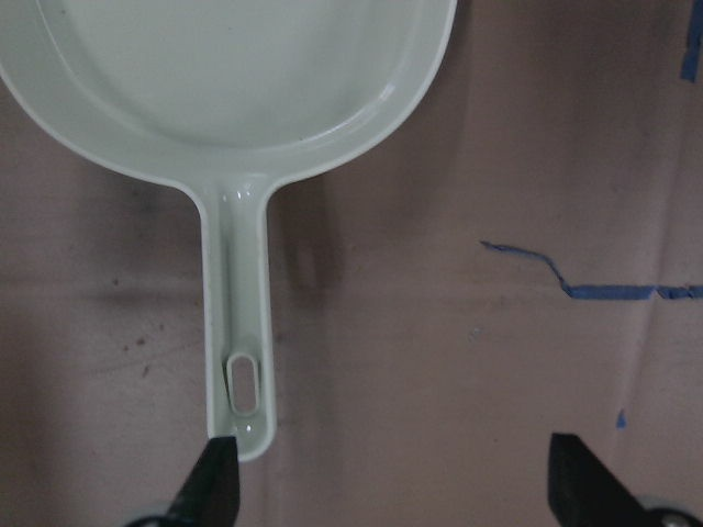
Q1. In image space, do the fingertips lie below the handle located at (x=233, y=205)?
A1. yes

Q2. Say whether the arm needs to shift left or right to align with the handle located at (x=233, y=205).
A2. left

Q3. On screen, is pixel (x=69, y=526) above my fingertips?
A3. no

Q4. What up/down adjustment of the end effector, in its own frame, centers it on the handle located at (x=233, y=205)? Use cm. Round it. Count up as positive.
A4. +8

